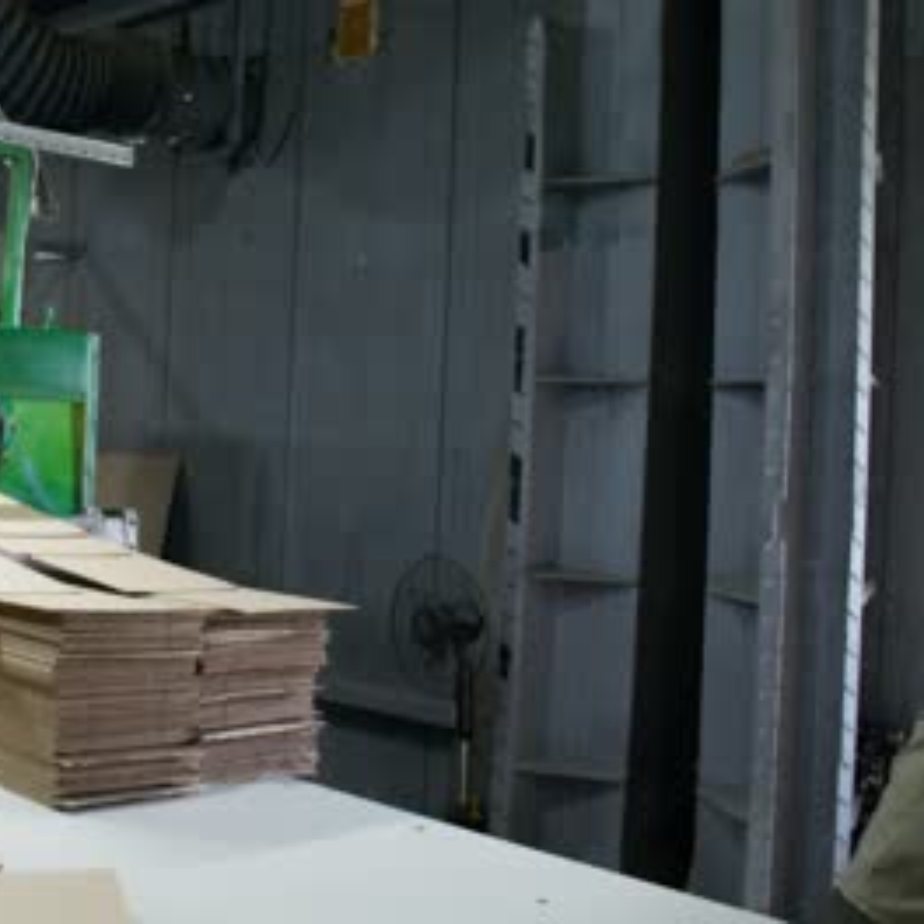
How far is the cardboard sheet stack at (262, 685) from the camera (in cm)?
253.4
